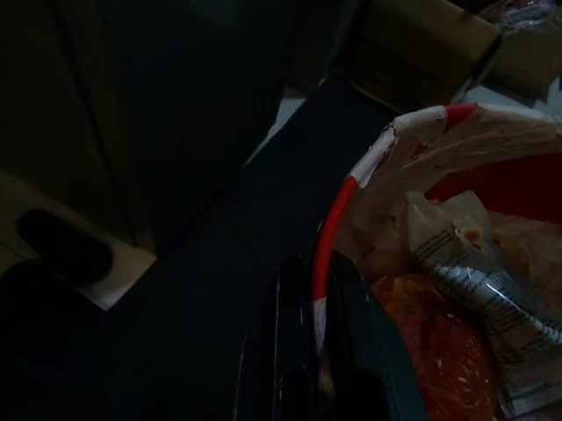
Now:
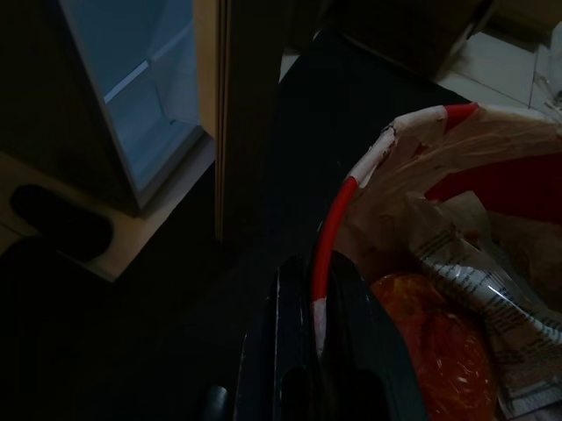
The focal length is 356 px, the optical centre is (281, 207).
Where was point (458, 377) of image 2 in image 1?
moved
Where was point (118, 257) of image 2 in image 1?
[114, 285]
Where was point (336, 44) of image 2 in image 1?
[341, 89]
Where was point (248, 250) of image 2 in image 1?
[244, 286]
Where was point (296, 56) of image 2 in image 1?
[302, 99]
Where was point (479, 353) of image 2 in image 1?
moved
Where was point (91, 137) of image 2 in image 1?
[101, 170]
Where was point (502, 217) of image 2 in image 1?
moved
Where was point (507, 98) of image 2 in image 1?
hidden
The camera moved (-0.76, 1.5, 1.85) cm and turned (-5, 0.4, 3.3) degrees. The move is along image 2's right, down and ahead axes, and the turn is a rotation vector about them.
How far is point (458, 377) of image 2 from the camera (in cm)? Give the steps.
In image 1: it moved, so can't triangulate
Depth by eye: about 12.7 cm
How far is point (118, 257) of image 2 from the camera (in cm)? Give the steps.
In image 1: (114, 285)
Lens distortion: small
With the camera's turn undone = (114, 285) rotated by (5, -0.4, -3.3) degrees = (118, 263)
Disparity in y = 263 - 257 = 6 px, too small to triangulate
Depth by eye: about 70.7 cm
